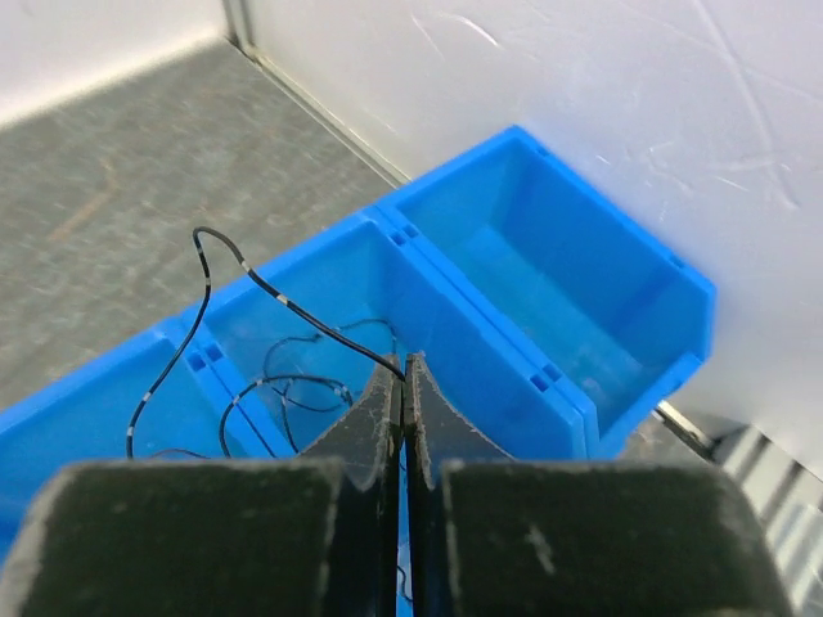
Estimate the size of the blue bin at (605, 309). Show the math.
True size ~ 23.7 cm
Opposite edges: (465, 155), (669, 392)
Apparent size = sqrt((669 - 465)**2 + (392 - 155)**2) = 313 px
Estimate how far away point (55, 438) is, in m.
0.289
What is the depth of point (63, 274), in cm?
43.7
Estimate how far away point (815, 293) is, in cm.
32.0
